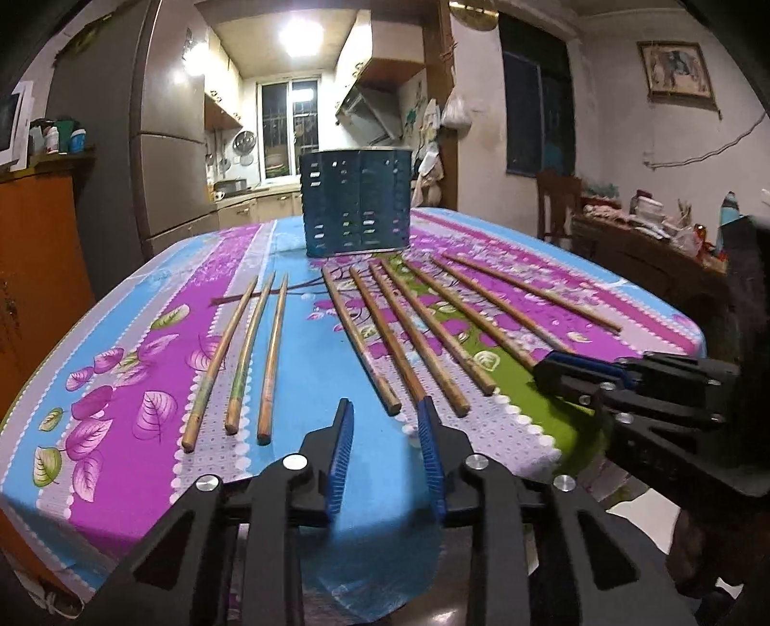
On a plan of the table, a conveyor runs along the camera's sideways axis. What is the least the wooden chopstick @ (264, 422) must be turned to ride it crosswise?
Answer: about 13 deg
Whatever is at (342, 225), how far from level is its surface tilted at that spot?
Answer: about 88 deg
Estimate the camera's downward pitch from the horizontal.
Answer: about 28 deg
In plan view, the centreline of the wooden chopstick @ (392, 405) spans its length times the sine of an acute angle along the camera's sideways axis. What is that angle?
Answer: about 19 deg
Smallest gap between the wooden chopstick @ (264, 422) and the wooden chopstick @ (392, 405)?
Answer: about 0.038 m
